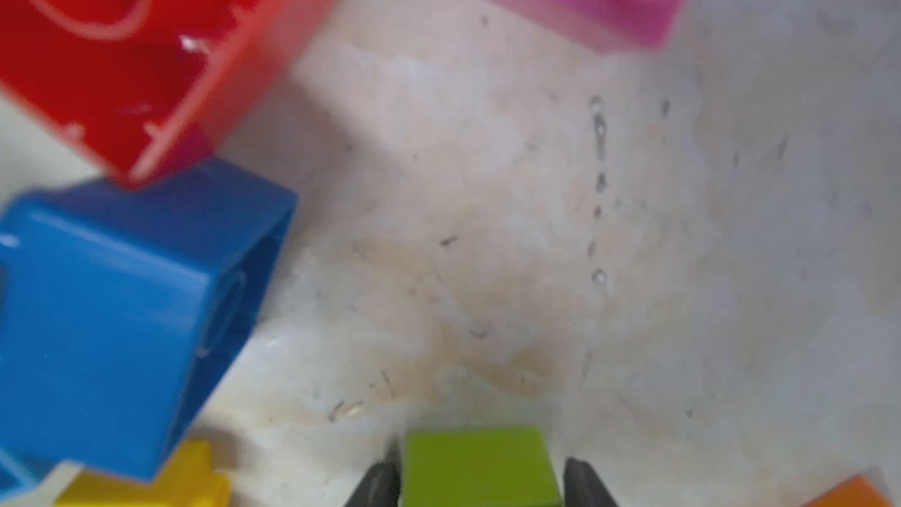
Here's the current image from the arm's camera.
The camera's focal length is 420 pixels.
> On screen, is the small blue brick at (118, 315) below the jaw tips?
no
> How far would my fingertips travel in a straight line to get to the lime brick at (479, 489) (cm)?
roughly 1.5 cm
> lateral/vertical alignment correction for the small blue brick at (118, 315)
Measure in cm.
4.1 cm to the left, then 5.9 cm up
